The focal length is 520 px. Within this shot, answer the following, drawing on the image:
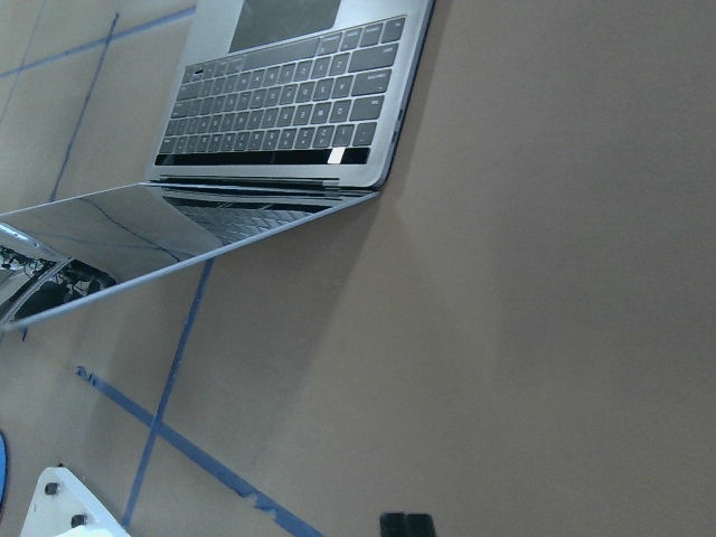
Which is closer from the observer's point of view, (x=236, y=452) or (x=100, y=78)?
(x=236, y=452)

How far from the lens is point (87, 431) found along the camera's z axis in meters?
0.474

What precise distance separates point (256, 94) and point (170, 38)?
231mm

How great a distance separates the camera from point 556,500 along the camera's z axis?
0.218 metres

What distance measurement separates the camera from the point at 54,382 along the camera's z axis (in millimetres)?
544

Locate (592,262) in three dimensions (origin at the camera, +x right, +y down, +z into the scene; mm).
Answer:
(106, -2, 234)

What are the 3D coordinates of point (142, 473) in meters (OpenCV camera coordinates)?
(-0.170, 0.162, 0.404)

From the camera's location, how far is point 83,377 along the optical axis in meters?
0.506

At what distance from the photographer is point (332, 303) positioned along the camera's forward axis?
326 mm

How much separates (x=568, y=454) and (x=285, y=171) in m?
0.262

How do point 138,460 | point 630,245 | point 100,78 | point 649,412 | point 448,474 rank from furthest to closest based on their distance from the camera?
point 100,78 → point 138,460 → point 448,474 → point 630,245 → point 649,412

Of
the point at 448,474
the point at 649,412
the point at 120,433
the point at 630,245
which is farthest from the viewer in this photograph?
the point at 120,433

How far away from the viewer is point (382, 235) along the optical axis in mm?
315

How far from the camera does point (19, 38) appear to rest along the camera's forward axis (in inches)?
41.33

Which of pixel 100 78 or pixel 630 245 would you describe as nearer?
pixel 630 245

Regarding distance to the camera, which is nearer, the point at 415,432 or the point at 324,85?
the point at 415,432

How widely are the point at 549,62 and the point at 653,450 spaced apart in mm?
195

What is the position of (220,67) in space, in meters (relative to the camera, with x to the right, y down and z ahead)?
(-0.128, -0.185, 0.480)

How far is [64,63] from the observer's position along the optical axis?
81.5 cm

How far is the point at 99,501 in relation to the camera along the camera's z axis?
42.5 centimetres

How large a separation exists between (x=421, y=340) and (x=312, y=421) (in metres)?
0.088

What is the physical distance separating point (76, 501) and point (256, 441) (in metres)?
0.210

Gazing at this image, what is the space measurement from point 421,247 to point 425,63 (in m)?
0.124
